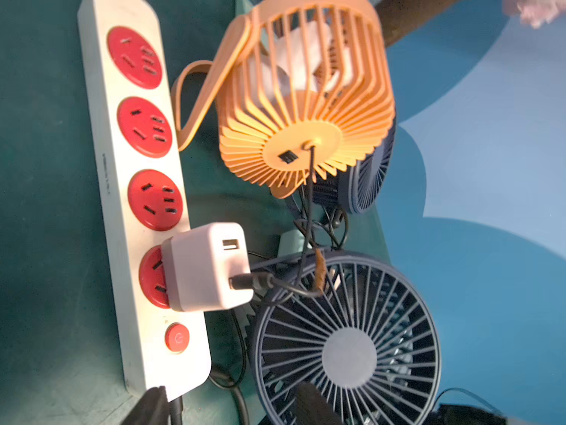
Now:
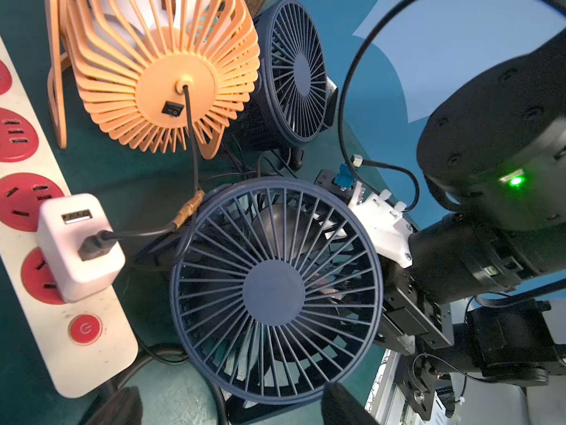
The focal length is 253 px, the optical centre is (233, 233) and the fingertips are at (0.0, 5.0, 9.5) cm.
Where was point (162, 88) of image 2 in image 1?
[292, 142]
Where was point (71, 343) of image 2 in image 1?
[164, 347]
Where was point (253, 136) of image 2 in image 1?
[318, 190]
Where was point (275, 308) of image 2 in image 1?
[348, 372]
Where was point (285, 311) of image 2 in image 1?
[355, 377]
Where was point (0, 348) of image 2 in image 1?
[87, 329]
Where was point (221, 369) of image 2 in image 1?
[284, 412]
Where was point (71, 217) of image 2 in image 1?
[226, 243]
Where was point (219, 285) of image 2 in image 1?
[303, 335]
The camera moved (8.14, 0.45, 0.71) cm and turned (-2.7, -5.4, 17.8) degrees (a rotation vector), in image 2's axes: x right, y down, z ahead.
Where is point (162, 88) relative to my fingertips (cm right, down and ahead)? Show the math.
In image 1: (292, 142)
Lens distortion: small
With the camera's turn undone = (292, 142) rotated by (2.7, 5.4, -17.8) degrees = (285, 108)
Parallax in x = 285 - 162 = 123 px
Pixels from centre = 285 - 233 = 52 px
Depth = (focal length * move right - pixels from centre * move ahead) / parallax = (253 * 8.14 - 52 * 0.71) / 123 = (2059.42 - 36.92) / 123 = 2022.5 / 123 = 16.4 cm
Right of the camera: about -4.6 cm
Down from the camera: about -8.8 cm
From the fingertips = (right, down, depth) - fingertips = (-4.6, -8.8, 16.4) - (0.0, 5.0, 9.5) = (-4.6, -13.8, 6.9) cm
Is that point where the fingertips would close? no
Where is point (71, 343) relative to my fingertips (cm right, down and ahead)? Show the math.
In image 1: (164, 347)
Lens distortion: small
With the camera's turn undone = (164, 347) rotated by (2.7, 5.4, -17.8) degrees = (225, 343)
Parallax in x = 225 - 71 = 154 px
Pixels from centre = 225 - 233 = -8 px
Depth = (focal length * move right - pixels from centre * move ahead) / parallax = (253 * 8.14 - (-8) * 0.71) / 154 = (2059.42 - (-5.68)) / 154 = 2065.1 / 154 = 13.4 cm
Right of the camera: about -8.6 cm
Down from the camera: about 5.5 cm
From the fingertips = (right, down, depth) - fingertips = (-8.6, 5.5, 13.4) - (0.0, 5.0, 9.5) = (-8.6, 0.5, 3.9) cm
Is that point where the fingertips would close? no
